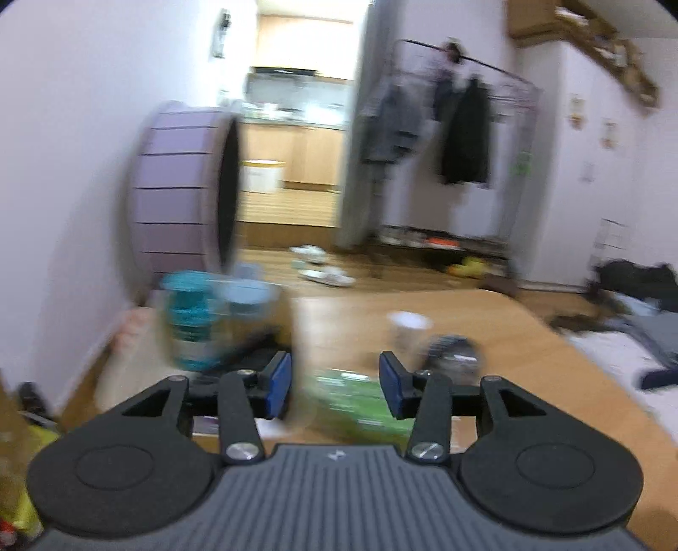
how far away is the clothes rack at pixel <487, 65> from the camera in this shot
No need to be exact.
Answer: 151 centimeters.
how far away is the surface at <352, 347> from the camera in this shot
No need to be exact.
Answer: 35 centimeters.
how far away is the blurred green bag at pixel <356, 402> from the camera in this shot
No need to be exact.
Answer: 23 centimeters.
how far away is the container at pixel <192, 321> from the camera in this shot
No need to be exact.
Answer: 26 centimeters.
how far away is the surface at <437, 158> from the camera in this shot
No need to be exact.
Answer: 193 centimeters.
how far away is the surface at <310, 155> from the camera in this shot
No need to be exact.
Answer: 322 centimeters.
